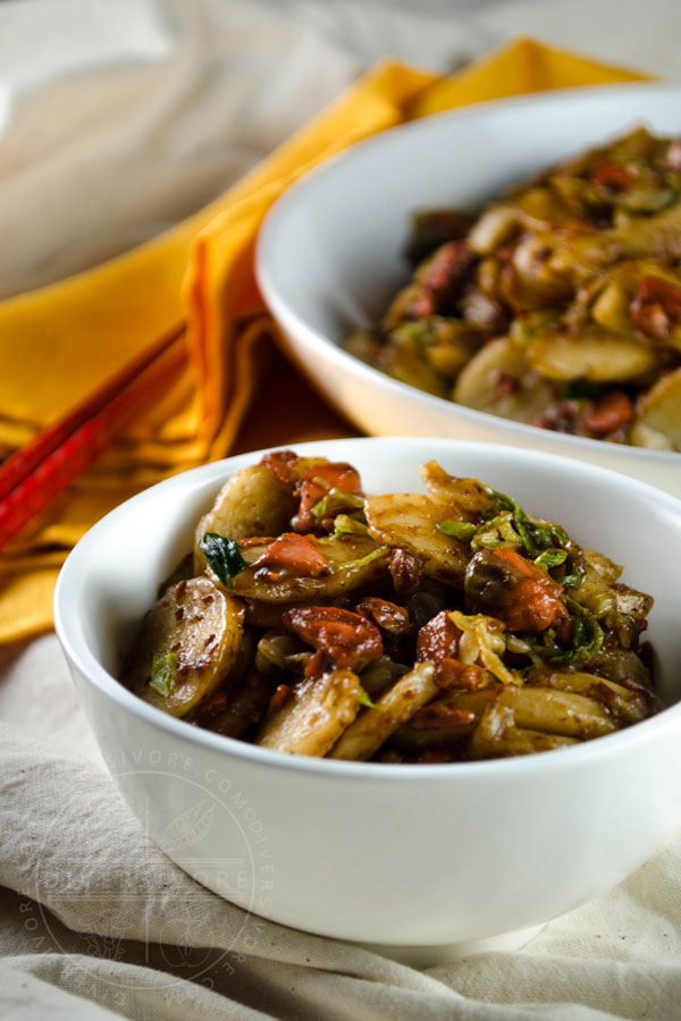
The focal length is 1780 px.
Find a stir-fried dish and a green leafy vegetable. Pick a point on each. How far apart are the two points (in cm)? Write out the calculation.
Stir-fried dish: pixel (389, 623), depth ~ 39.6 cm
Green leafy vegetable: pixel (526, 525), depth ~ 42.4 cm
Gap across the image ~ 4.0 cm
Depth gap = 42.4 - 39.6 = 2.8 cm
Total distance = sqrt(gap across the image**2 + depth gap**2) = sqrt(4.0**2 + 2.8**2) = 4.9 cm
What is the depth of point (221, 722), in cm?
39.2
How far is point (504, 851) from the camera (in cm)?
36.3
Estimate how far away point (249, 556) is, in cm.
41.1
